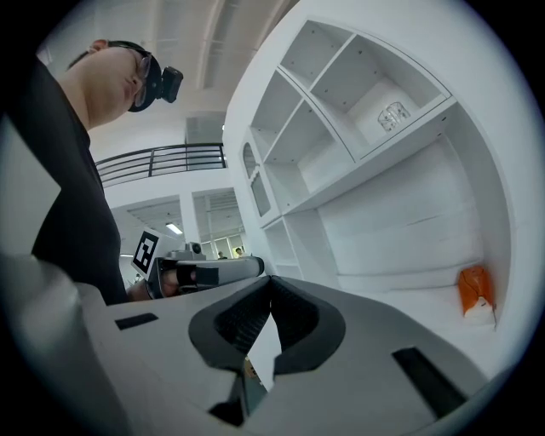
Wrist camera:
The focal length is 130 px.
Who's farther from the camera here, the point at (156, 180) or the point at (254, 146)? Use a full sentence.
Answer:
As for the point at (156, 180) and the point at (254, 146), the farther away is the point at (156, 180).
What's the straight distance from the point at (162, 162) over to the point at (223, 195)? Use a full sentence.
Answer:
The real-world distance between the point at (162, 162) and the point at (223, 195) is approximately 1.59 m.
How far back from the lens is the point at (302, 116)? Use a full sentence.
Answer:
Looking through the camera, the point at (302, 116) is about 0.44 m away.
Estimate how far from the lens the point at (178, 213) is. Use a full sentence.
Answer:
The point at (178, 213) has a depth from the camera of 2.60 m.
